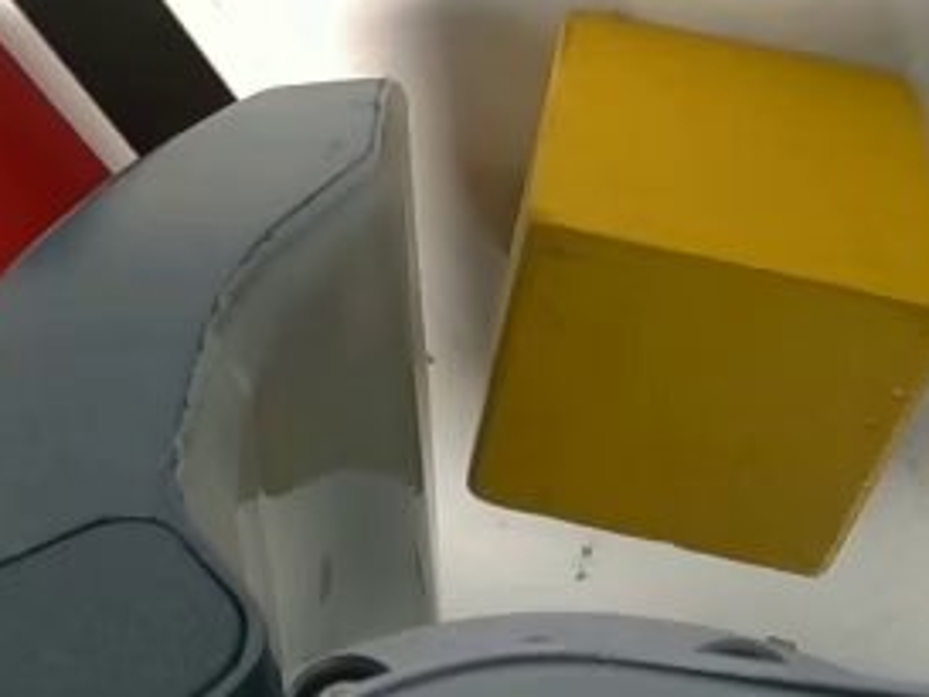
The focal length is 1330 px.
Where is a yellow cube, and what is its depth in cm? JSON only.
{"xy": [729, 324], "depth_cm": 12.1}
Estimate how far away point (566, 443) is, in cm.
13.1
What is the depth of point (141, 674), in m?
0.067
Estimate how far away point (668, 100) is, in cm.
13.7
